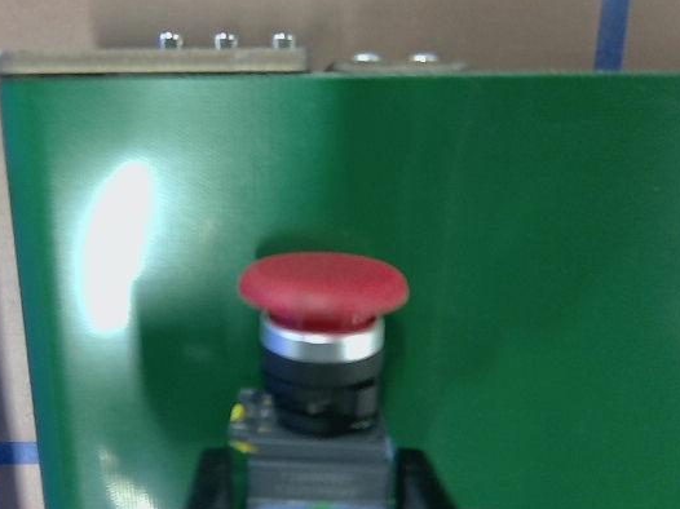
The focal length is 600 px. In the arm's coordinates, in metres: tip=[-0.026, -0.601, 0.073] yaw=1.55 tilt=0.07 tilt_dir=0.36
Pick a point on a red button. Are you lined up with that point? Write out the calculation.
Red button: pixel (310, 291)
Where the gripper would land: (321, 482)
Offset right in the picture: about -0.003 m
Offset up in the picture: about 0.054 m
Picture right, in the arm's axes = (cos(yaw), sin(yaw)) = (cos(1.55), sin(1.55)) = (0.021, 1.000)
Picture up, in the arm's axes = (-sin(yaw), cos(yaw)) = (-1.000, 0.021)
Move = offset right * picture right + offset up * picture up = -0.003 * (0.021, 1.000) + 0.054 * (-1.000, 0.021) = (-0.054, -0.002) m
Goal = tip + move = (-0.026, -0.601) + (-0.054, -0.002) = (-0.080, -0.603) m
Distance to move = sqrt((-0.054)^2 + (-0.002)^2) = 0.054 m
Lined up (within 0.02 m)? 0.054 >= 0.02, so no
